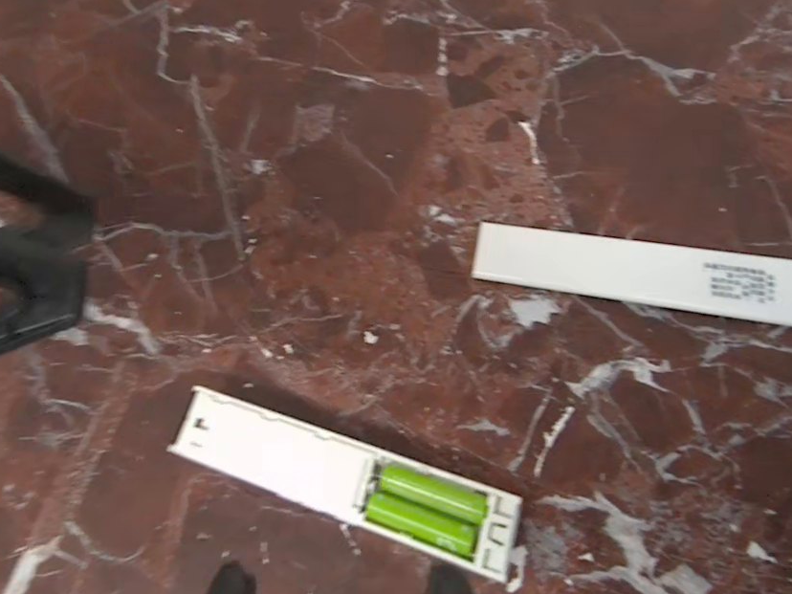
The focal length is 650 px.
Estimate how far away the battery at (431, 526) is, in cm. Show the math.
Real size ≈ 4.4 cm
Edges: (367, 503), (475, 543)
Size in the image = √((475 − 367)² + (543 − 503)²) = 115 px
Distance from the camera = focal length × real size ÷ size in the image = 650 × 4.4 ÷ 115 = 24.9 cm
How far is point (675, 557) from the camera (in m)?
0.249
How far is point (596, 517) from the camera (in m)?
0.261
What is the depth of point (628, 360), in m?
0.286
